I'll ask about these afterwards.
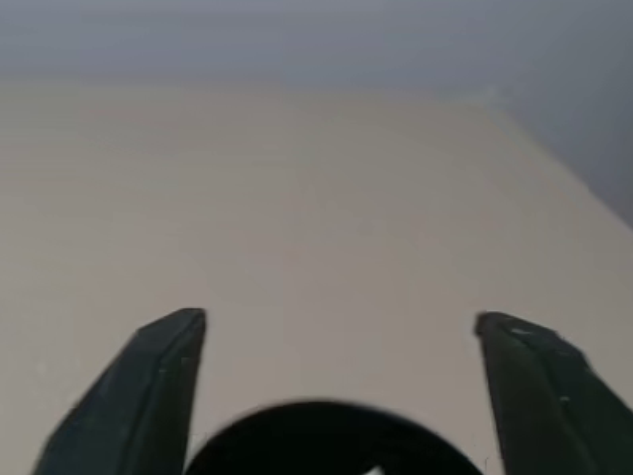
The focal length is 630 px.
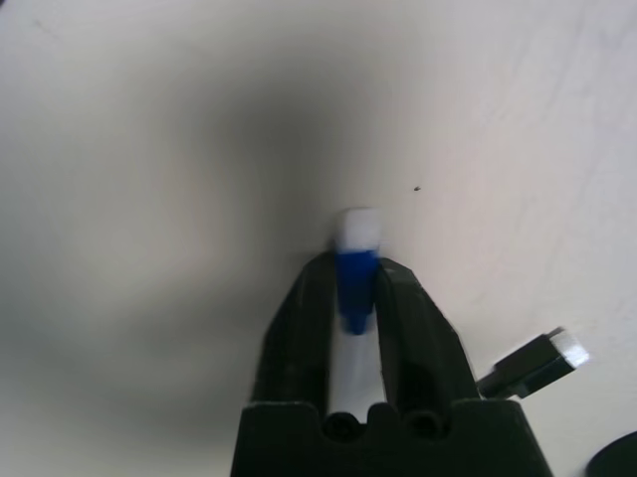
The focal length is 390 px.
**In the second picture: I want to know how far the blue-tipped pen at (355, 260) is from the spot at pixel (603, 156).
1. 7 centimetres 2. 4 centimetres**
1.

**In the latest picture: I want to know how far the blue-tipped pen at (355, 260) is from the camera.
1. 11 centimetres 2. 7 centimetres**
1.

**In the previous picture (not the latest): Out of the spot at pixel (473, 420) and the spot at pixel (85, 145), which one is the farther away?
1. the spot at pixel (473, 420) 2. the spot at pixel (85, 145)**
2.

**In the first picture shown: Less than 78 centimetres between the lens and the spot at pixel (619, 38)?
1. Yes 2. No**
2.

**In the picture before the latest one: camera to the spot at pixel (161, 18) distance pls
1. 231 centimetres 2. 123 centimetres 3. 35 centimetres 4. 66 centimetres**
2.

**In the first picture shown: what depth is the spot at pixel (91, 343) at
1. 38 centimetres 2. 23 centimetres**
1.

